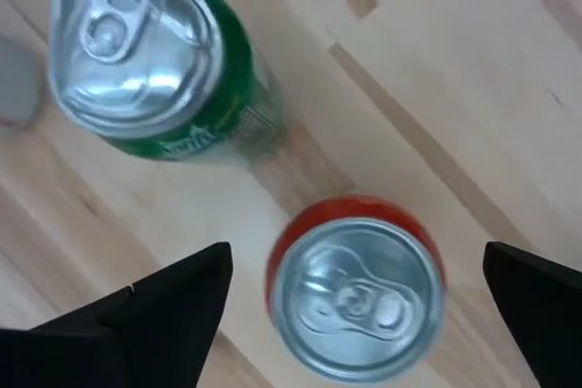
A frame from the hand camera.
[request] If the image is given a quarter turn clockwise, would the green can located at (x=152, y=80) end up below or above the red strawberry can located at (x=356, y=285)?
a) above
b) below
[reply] a) above
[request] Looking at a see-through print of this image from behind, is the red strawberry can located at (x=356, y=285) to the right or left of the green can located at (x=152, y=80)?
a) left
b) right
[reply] a) left
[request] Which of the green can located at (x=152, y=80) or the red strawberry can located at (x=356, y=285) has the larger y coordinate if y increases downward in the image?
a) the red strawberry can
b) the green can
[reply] a) the red strawberry can
